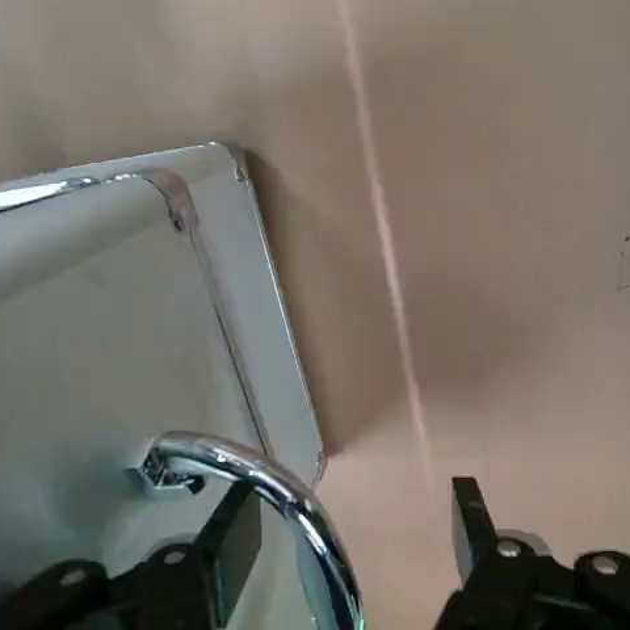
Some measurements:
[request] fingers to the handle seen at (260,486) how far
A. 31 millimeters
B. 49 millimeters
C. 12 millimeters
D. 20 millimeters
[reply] A
